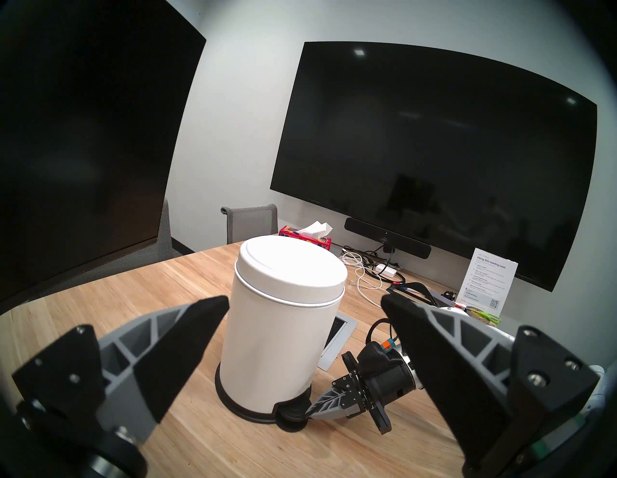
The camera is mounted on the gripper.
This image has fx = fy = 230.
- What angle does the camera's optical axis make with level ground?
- 17°
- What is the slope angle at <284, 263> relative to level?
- 2°
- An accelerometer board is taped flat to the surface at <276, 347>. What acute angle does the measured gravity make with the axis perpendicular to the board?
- 90°
